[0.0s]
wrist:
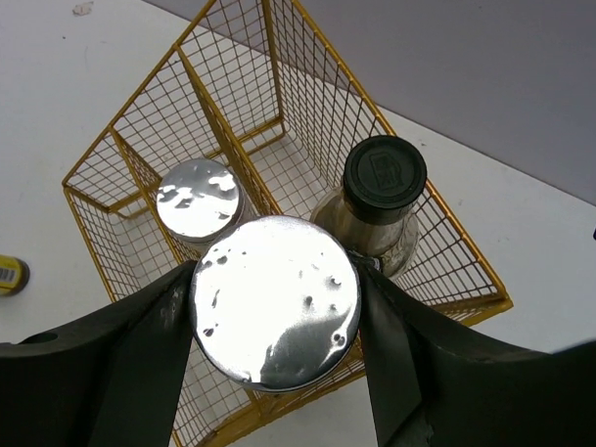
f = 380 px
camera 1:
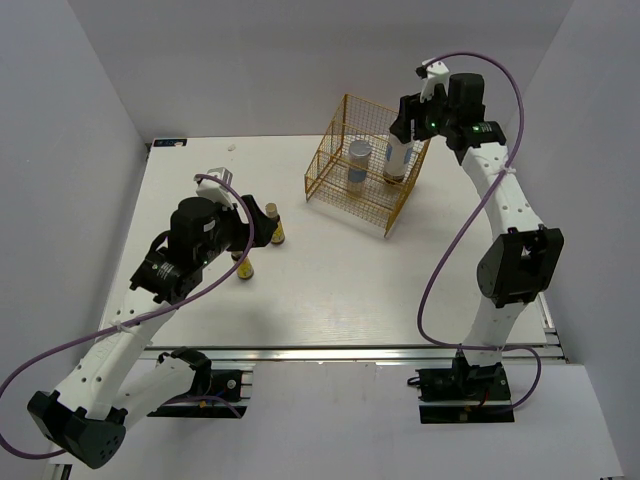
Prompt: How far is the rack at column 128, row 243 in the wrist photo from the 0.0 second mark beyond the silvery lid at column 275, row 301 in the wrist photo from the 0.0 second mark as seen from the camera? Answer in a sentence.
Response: It's 31.9 centimetres deeper.

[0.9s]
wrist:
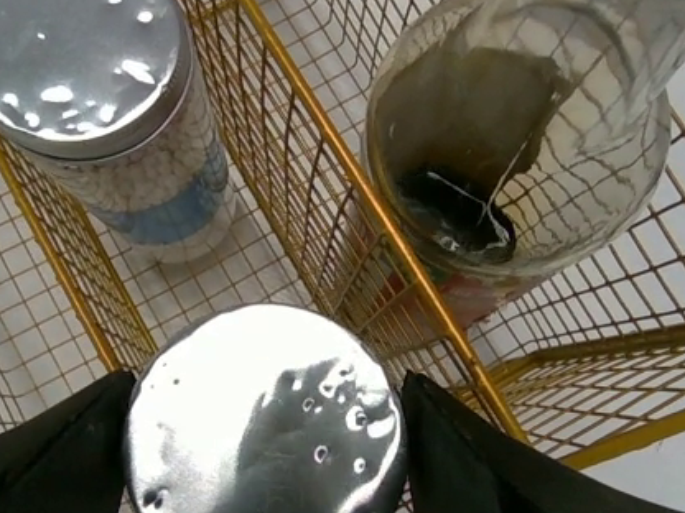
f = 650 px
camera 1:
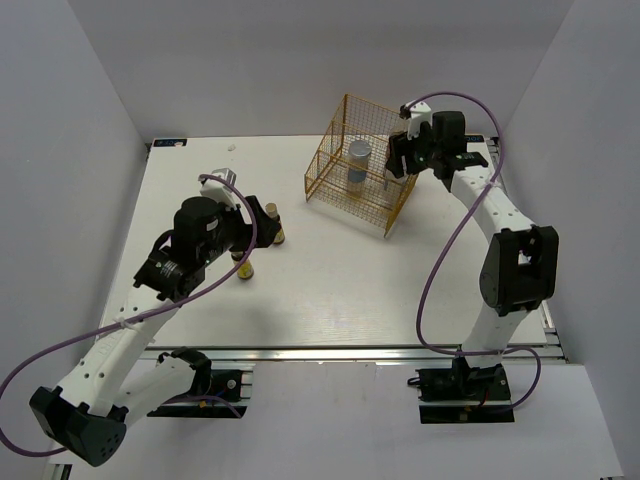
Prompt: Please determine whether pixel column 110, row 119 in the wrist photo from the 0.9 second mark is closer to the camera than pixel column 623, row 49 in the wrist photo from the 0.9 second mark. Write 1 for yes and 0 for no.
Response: 0

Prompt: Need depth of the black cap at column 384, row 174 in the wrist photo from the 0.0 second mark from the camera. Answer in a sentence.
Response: It's roughly 14.5 centimetres from the lens.

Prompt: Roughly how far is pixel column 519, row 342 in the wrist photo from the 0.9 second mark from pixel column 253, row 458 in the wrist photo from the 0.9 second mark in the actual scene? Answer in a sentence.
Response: It's about 24.5 centimetres.

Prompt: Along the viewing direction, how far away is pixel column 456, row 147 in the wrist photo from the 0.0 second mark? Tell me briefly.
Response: Close to 45.3 centimetres.

